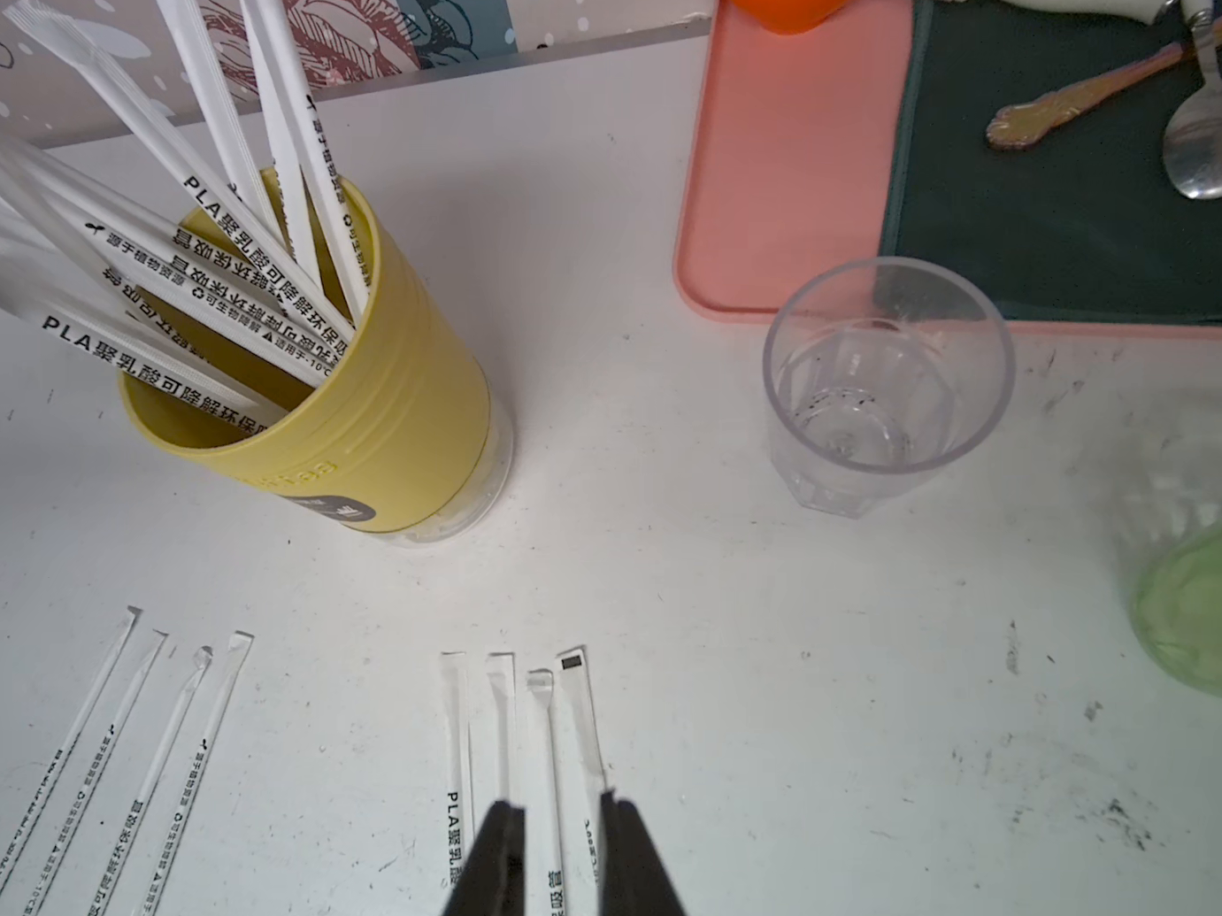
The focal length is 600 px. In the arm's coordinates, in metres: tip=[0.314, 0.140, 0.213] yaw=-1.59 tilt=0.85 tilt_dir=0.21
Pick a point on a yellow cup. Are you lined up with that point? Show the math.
Yellow cup: at (388, 450)
Spot straight below the gripper: (664, 763)
Error right in the image ≈ -0.095 m
Error up in the image ≈ 0.112 m
Image right, in the arm's axes = (cos(yaw), sin(yaw)) = (cos(-1.59), sin(-1.59)) = (-0.019, -1.000)
Image up, in the arm's axes = (-sin(yaw), cos(yaw)) = (1.000, -0.019)
Move = error right × image right + error up × image up = -0.095 × (-0.019, -1.000) + 0.112 × (1.000, -0.019) = (0.114, 0.093) m
New position = tip + move = (0.314, 0.140) + (0.114, 0.093) = (0.428, 0.233) m
Distance to move = √(0.114² + 0.093²) = 0.147 m
Lined up (within 0.02 m)? 0.147 ≥ 0.02, so no
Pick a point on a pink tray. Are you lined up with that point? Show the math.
Pink tray: at (789, 173)
Spot straight below the gripper: (664, 763)
Error right in the image ≈ 0.091 m
Error up in the image ≈ 0.304 m
Image right, in the arm's axes = (cos(yaw), sin(yaw)) = (cos(-1.59), sin(-1.59)) = (-0.019, -1.000)
Image up, in the arm's axes = (-sin(yaw), cos(yaw)) = (1.000, -0.019)
Move = error right × image right + error up × image up = 0.091 × (-0.019, -1.000) + 0.304 × (1.000, -0.019) = (0.302, -0.097) m
New position = tip + move = (0.314, 0.140) + (0.302, -0.097) = (0.616, 0.043) m
Distance to move = √(0.302² + (-0.097)²) = 0.317 m
Lined up (within 0.02 m)? 0.317 ≥ 0.02, so no
